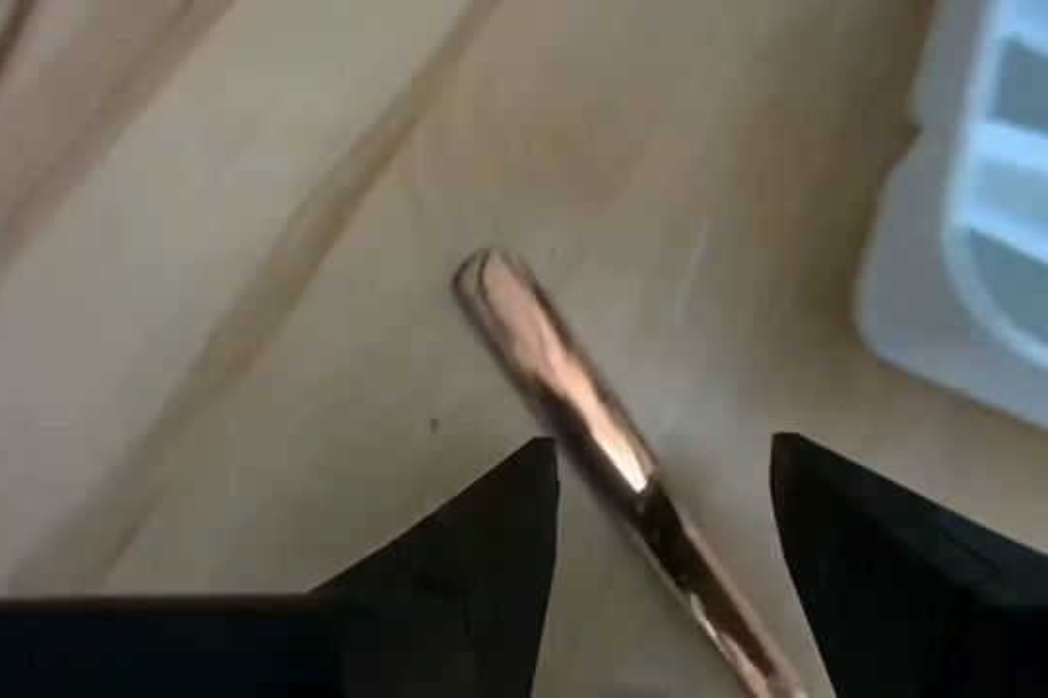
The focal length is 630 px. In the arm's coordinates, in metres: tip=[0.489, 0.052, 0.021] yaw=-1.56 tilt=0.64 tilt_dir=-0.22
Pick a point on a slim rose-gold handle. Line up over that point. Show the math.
Slim rose-gold handle: at (557, 396)
Where the gripper would land: (634, 470)
Gap right in the image: about -0.017 m
Gap up in the image: about 0.015 m
Image right, in the arm's axes = (cos(yaw), sin(yaw)) = (cos(-1.56), sin(-1.56)) = (0.011, -1.000)
Image up, in the arm's axes = (-sin(yaw), cos(yaw)) = (1.000, 0.011)
Move = gap right * image right + gap up * image up = -0.017 * (0.011, -1.000) + 0.015 * (1.000, 0.011) = (0.015, 0.017) m
Target = tip + move = (0.489, 0.052) + (0.015, 0.017) = (0.504, 0.069) m
Length of the move = sqrt(0.015^2 + 0.017^2) = 0.023 m
Lined up before the move (within 0.02 m)? 0.023 >= 0.02, so no
